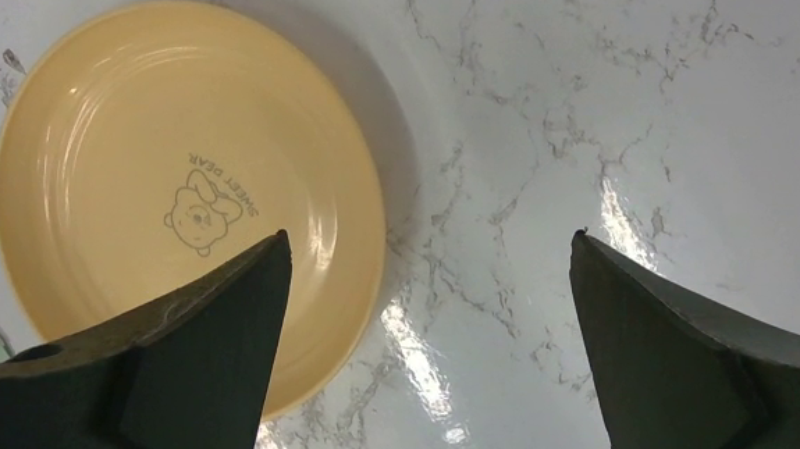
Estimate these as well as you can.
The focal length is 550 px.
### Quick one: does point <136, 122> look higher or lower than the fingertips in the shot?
Higher.

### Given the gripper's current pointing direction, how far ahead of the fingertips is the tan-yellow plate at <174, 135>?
0.105 m.

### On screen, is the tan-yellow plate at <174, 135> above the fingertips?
Yes.

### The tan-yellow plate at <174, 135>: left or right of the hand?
Left.

